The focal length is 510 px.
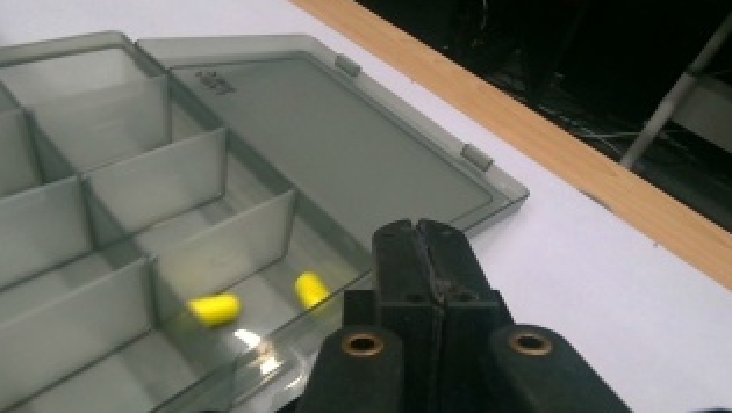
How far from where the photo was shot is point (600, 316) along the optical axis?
250 millimetres

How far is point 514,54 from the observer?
6.583 ft

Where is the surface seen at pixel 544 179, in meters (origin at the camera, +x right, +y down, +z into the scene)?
(0.116, -0.017, 0.327)

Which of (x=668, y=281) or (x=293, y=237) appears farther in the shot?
(x=668, y=281)

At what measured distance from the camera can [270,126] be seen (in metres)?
0.296

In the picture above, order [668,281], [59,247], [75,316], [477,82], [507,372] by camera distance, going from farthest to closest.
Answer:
[477,82] → [668,281] → [59,247] → [75,316] → [507,372]

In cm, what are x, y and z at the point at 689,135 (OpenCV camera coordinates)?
(110.5, -24.1, 172.0)

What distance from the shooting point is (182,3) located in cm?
39.7

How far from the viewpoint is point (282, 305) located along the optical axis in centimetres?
21.5

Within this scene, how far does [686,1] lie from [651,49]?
0.163m

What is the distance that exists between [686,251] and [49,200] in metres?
0.366

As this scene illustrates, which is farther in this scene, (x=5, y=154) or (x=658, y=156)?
(x=658, y=156)

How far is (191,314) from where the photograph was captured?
0.531 ft

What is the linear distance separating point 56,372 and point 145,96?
0.132 meters

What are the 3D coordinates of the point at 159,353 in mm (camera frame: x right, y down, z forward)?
(-77, 55, 187)

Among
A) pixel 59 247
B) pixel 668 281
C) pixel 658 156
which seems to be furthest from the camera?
pixel 658 156

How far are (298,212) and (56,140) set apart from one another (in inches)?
4.54

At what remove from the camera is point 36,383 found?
0.538 feet

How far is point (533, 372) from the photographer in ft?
0.205

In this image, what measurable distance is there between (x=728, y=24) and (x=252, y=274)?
144.0 centimetres

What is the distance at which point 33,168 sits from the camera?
0.738 feet

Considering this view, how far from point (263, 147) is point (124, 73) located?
3.32 inches

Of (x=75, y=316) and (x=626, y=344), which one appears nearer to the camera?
(x=75, y=316)
